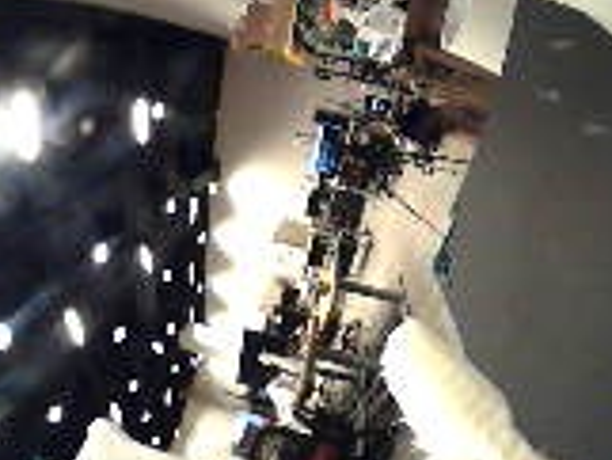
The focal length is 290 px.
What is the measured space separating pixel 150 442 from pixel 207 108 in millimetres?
7616

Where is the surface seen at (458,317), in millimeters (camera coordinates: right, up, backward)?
(218, -124, -375)

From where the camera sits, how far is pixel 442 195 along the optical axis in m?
2.290

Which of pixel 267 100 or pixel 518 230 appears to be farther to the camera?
pixel 267 100

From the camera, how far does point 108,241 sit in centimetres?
353.9

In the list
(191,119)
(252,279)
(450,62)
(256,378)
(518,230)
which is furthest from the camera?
(252,279)

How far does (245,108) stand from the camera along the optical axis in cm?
507.7

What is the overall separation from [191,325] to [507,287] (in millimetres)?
7199

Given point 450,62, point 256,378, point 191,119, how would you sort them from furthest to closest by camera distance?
1. point 191,119
2. point 256,378
3. point 450,62

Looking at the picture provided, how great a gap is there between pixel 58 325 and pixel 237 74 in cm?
509.0

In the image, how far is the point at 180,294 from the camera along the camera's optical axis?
571.8 cm

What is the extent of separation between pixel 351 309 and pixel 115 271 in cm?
367.3

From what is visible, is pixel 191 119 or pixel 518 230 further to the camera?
pixel 191 119

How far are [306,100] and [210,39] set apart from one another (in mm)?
2125

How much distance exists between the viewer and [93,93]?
2.654 m

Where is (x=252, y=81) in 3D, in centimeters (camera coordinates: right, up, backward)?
(-95.8, 275.5, -488.4)

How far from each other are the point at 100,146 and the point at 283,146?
307.8cm

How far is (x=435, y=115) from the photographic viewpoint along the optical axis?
2497 millimetres

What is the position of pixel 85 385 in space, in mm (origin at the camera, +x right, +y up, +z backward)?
(-3421, -2488, -3377)

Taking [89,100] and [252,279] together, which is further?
[252,279]

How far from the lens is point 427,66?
982 mm

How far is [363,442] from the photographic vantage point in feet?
6.382

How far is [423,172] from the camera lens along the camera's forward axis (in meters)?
2.763
